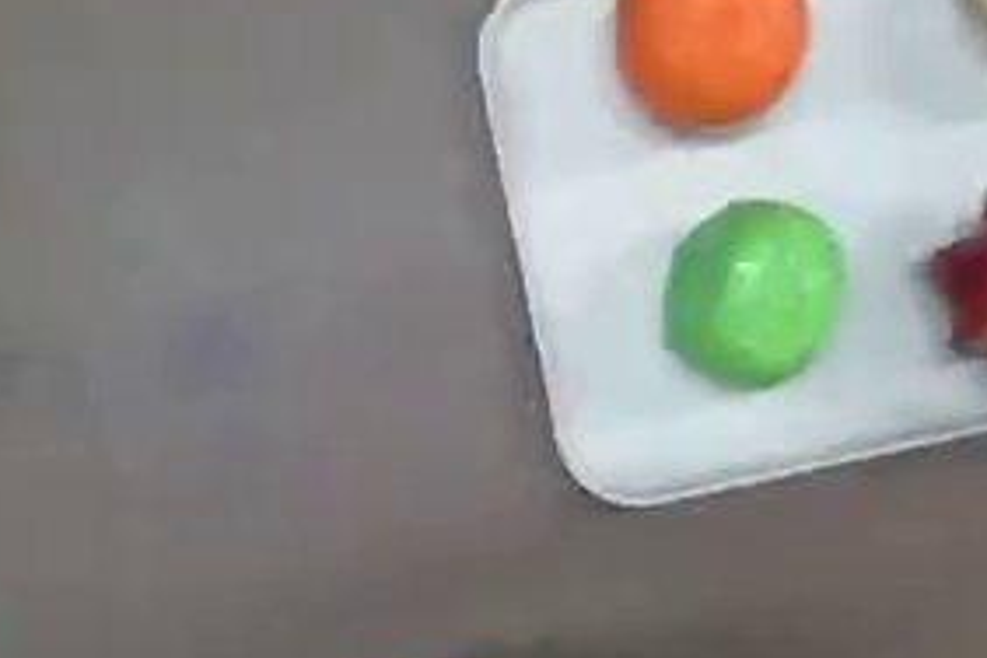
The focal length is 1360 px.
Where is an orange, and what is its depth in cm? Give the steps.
Location: (712, 19)
Edge pixels: (617, 24), (806, 24)
Span in pixels = 806 - 617 = 189 px
Actual span ≈ 6.9 cm
Depth = focal length * actual span / span in pixels = 1360 * 6.9 / 189 = 49.7 cm
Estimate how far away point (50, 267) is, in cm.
54.4
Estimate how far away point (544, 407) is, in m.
0.57
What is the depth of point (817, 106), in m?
0.56
